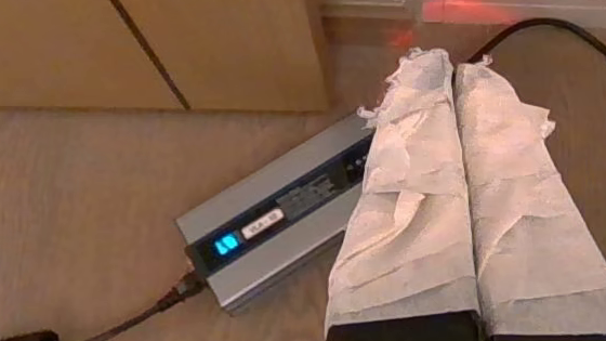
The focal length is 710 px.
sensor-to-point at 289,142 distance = 795 millimeters
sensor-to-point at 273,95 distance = 751 millimeters
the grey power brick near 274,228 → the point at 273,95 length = 143 millimeters
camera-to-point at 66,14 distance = 630 millimeters
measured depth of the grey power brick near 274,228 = 709 millimeters
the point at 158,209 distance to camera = 789 millimeters
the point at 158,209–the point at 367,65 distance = 286 millimeters
